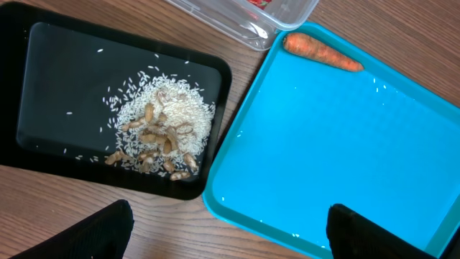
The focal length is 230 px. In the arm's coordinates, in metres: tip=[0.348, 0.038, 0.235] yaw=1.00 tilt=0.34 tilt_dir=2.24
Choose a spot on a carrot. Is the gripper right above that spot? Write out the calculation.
Carrot: pixel (321, 53)
Where the gripper would land: (211, 131)
Error right in the image ≈ 0.143 m
Error up in the image ≈ 0.106 m
Image right, in the arm's axes = (cos(yaw), sin(yaw)) = (cos(1.00), sin(1.00)) = (0.540, 0.841)
Image up, in the arm's axes = (-sin(yaw), cos(yaw)) = (-0.841, 0.540)
Move = error right * image right + error up * image up = 0.143 * (0.540, 0.841) + 0.106 * (-0.841, 0.540) = (-0.012, 0.178) m
New position = tip + move = (0.348, 0.038) + (-0.012, 0.178) = (0.336, 0.216) m
Distance to move = sqrt((-0.012)^2 + 0.178^2) = 0.178 m
Lined up (within 0.02 m)? 0.178 >= 0.02, so no
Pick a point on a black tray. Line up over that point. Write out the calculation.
Black tray: pixel (43, 108)
Where the gripper would land: (211, 131)
Error right in the image ≈ -0.220 m
Error up in the image ≈ 0.031 m
Image right, in the arm's axes = (cos(yaw), sin(yaw)) = (cos(1.00), sin(1.00)) = (0.540, 0.841)
Image up, in the arm's axes = (-sin(yaw), cos(yaw)) = (-0.841, 0.540)
Move = error right * image right + error up * image up = -0.220 * (0.540, 0.841) + 0.031 * (-0.841, 0.540) = (-0.145, -0.168) m
New position = tip + move = (0.348, 0.038) + (-0.145, -0.168) = (0.203, -0.130) m
Distance to move = sqrt((-0.145)^2 + (-0.168)^2) = 0.222 m
Lined up already (within 0.02 m)? 0.222 >= 0.02, so no
